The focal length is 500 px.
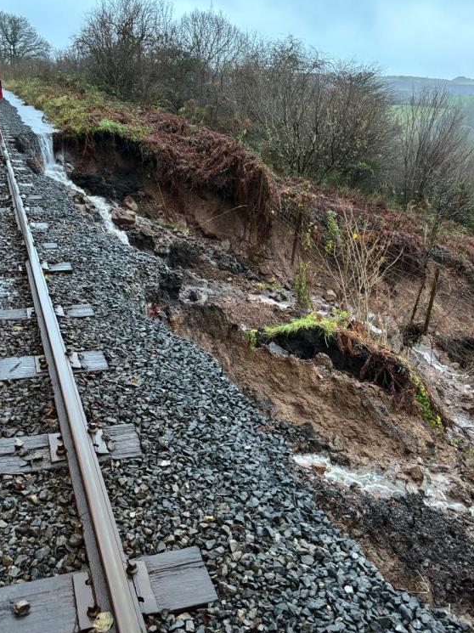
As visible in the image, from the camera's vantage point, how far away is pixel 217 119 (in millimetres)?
19229

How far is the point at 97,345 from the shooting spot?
4401mm

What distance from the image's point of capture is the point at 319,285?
11.1m

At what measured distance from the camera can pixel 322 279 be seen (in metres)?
11.3

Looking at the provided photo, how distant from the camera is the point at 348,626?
7.45ft

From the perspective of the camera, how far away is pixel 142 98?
21.3 meters

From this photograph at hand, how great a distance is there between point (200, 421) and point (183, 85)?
830 inches

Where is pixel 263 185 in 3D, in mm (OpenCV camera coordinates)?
(606, -2926, 11224)

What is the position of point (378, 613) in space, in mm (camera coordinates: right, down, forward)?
(699, 1470, 2384)

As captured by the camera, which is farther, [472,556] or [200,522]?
[472,556]

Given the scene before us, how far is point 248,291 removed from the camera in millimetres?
9161

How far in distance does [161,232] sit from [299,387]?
5168 mm

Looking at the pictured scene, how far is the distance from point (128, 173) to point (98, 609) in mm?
11027

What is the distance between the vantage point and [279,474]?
10.6ft

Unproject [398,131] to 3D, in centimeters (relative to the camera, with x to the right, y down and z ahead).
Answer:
(544, -621, 1674)

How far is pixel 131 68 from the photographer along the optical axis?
21663 mm

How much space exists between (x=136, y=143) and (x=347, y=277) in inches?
239

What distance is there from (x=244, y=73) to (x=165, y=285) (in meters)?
16.2

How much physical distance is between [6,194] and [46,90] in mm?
16493

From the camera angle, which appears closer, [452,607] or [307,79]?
[452,607]

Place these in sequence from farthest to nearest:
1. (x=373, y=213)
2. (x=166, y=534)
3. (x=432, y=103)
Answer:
(x=432, y=103) > (x=373, y=213) > (x=166, y=534)

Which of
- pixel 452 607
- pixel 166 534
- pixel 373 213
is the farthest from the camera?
pixel 373 213

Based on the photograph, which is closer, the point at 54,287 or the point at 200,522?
the point at 200,522
